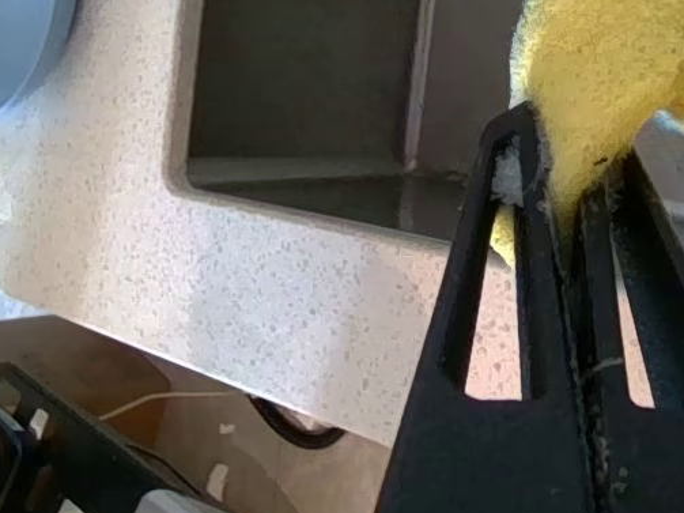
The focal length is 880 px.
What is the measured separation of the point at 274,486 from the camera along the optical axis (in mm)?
1821

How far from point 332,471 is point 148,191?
4.116 ft

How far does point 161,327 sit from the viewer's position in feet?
1.808

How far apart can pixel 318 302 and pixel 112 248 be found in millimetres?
182

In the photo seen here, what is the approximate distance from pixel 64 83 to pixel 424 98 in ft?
0.848

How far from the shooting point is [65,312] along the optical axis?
621mm

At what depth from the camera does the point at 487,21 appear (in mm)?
639

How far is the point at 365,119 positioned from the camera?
0.662 meters

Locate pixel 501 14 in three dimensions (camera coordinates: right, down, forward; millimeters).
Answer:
(119, -180, 630)

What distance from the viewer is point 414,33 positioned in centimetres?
68.1

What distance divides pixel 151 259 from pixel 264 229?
100mm

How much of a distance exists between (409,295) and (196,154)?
20.4 centimetres

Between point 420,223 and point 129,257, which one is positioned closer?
point 420,223

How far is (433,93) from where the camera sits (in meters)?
0.673

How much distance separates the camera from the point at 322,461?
1.738m

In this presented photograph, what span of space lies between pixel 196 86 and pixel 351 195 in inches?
4.60

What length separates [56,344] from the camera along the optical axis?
73.61 inches

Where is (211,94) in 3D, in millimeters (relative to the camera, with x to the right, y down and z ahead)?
(-80, -103, 561)

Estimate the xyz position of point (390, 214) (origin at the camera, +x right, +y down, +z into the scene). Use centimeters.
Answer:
(2.9, -2.5, 49.6)

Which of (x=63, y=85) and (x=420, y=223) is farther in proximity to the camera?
(x=63, y=85)
